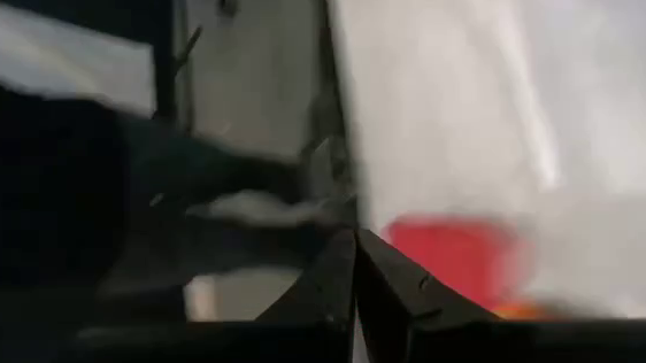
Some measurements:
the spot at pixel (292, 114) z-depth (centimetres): 151.3
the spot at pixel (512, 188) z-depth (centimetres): 26.0
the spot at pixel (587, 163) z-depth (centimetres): 23.3
